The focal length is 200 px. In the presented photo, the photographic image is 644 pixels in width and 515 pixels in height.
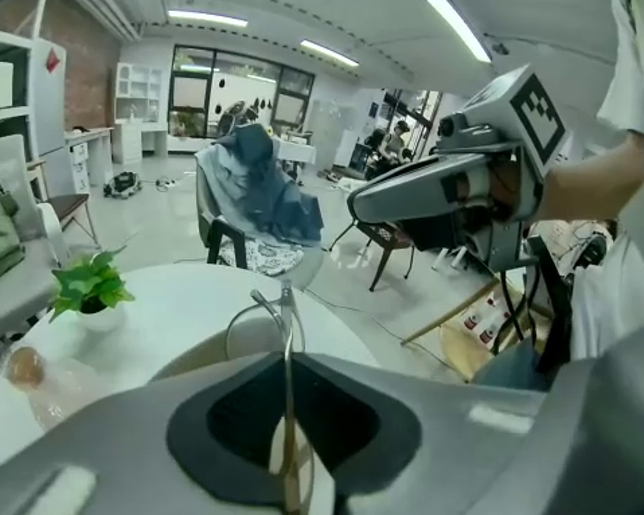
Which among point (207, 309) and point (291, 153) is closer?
point (207, 309)

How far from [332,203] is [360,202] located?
9.785ft

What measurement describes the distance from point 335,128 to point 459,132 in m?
5.37

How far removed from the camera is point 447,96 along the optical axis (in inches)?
174.44

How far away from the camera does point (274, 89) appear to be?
3541 mm

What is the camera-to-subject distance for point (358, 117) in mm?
4726

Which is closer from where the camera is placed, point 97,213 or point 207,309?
point 207,309

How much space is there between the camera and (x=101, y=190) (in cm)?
144.6

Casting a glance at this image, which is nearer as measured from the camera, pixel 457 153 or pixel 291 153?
pixel 457 153

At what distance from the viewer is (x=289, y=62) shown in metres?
3.25

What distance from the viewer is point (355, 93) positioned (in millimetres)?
4325

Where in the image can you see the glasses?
[281, 311]

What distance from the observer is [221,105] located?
320.6 centimetres

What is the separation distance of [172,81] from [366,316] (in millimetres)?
4956

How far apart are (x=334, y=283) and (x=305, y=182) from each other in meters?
2.71

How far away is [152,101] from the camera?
91.78 inches

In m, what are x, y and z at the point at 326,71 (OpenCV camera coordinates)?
(0.269, -4.215, 3.703)

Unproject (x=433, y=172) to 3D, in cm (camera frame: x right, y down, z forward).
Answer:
(8.0, -5.8, 13.2)
